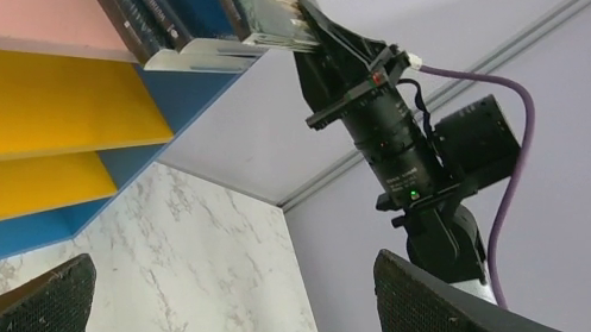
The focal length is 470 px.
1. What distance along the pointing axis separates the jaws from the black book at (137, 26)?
24.6 cm
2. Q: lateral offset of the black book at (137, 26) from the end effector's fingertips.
Left by 7.4 cm
